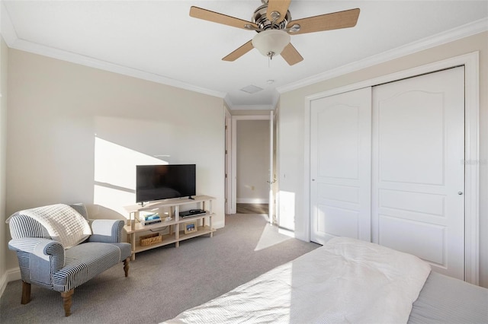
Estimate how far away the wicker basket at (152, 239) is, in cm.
294.5
